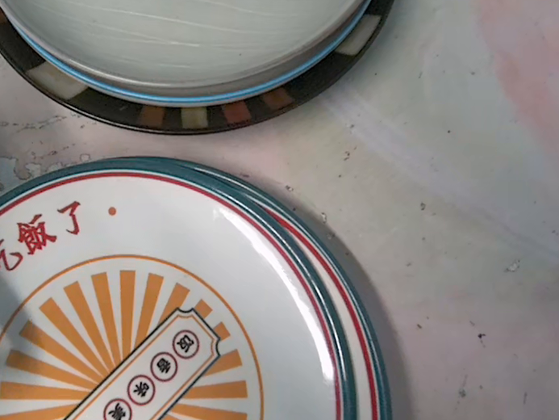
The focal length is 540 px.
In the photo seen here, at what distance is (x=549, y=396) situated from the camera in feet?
0.85

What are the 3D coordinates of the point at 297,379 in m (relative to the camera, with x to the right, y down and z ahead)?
(0.005, 0.065, 0.223)

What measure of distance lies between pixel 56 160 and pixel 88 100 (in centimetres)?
3.5

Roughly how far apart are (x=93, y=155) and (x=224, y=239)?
0.08 metres

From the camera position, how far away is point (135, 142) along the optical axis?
0.27 metres

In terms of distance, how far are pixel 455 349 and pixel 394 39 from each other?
156 mm

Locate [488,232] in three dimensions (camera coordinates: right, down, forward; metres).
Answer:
(0.095, 0.011, 0.285)

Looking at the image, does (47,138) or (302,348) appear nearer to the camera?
(302,348)

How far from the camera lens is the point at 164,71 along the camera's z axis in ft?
0.81

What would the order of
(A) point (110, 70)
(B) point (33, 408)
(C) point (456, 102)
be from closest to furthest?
(B) point (33, 408)
(A) point (110, 70)
(C) point (456, 102)

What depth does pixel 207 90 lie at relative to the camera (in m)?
0.24

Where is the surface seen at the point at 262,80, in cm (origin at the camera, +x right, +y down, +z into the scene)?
(-1.0, -5.3, 25.1)

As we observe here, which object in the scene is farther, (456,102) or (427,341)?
(456,102)

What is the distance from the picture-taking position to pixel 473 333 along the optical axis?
264 mm

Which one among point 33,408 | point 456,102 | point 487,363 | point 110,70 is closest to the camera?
point 33,408

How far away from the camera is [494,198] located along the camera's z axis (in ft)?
0.96

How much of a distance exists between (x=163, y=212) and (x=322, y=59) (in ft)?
0.34

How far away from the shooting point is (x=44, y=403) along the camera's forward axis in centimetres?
20.3

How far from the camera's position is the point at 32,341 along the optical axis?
0.21 m

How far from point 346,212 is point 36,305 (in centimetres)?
15.0

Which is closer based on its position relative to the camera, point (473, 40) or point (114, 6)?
point (114, 6)

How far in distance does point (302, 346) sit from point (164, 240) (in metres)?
0.07

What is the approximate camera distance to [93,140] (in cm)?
26.7
